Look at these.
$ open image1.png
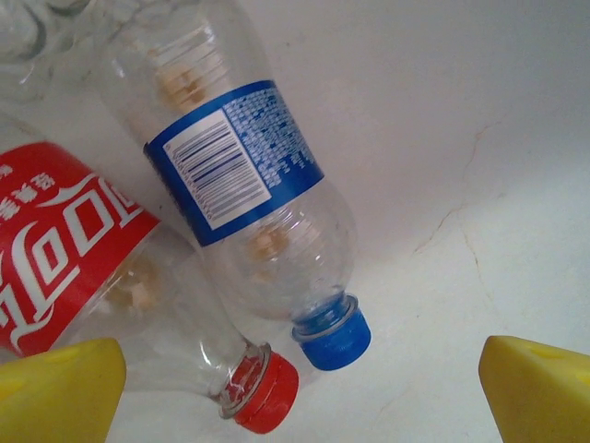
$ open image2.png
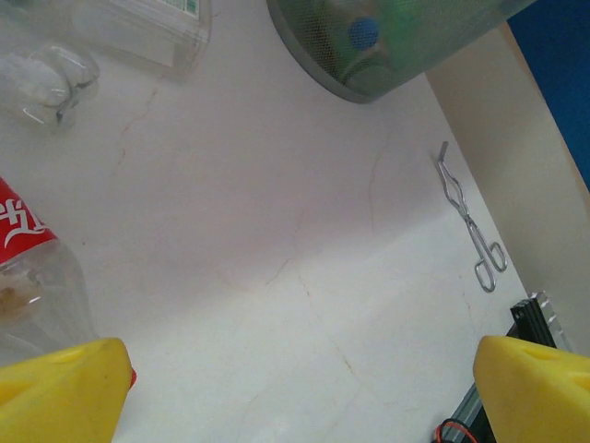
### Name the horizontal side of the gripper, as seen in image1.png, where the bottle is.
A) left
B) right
A

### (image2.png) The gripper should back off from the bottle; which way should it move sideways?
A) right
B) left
A

